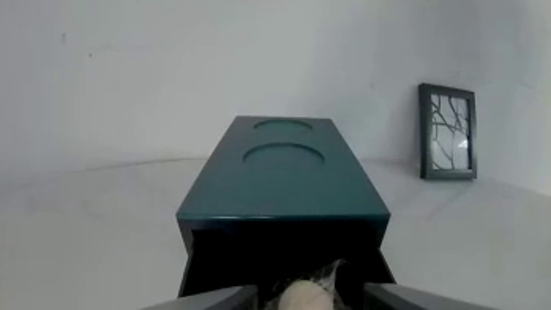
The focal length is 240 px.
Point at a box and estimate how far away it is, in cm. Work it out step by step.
Position in the image: (281, 182)
Opposite edges: (177, 211), (370, 180)
Apparent size = sqrt((370 - 177)**2 + (211 - 180)**2) = 195 px
Physical size ~ 15.4 cm
Depth = focal length * physical size / apparent size = 240 * 15.4 / 195 = 19.0 cm
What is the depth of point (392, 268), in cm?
20.4
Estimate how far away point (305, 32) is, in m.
0.305
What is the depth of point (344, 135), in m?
0.382
